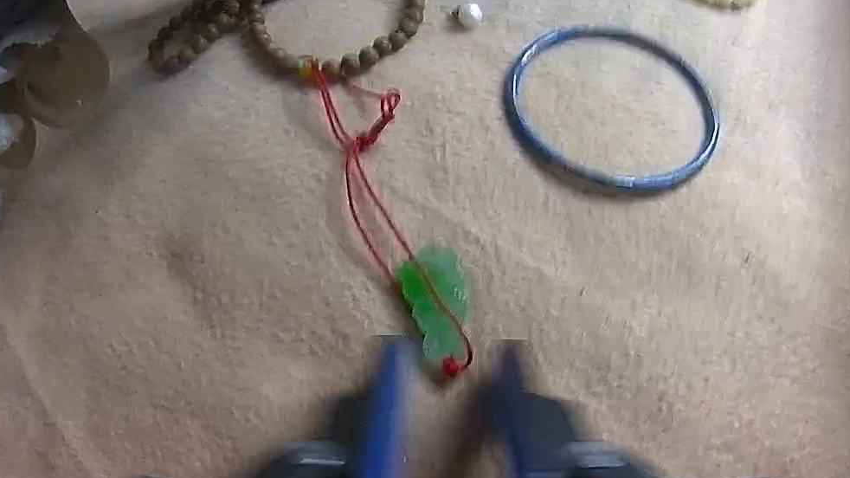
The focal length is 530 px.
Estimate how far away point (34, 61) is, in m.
0.111
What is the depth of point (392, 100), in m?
0.169
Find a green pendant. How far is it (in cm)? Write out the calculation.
Location: (443, 339)
Opposite edges: (421, 249), (457, 358)
Size in pixels = sqrt((457 - 421)**2 + (358 - 249)**2) = 115 px
Real size ~ 3.1 cm
Distance from the camera = focal length * real size / size in pixels = 530 * 3.1 / 115 = 14.3 cm
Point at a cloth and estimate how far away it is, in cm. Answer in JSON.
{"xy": [169, 300], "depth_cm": 14.5}
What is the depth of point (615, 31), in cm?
18.0
